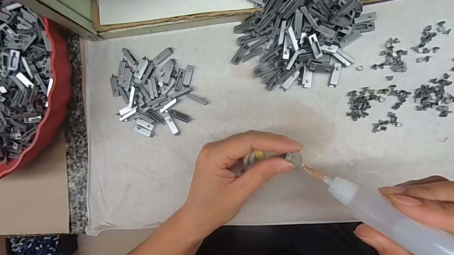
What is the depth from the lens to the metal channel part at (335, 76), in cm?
21.5
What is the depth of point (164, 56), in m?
0.233
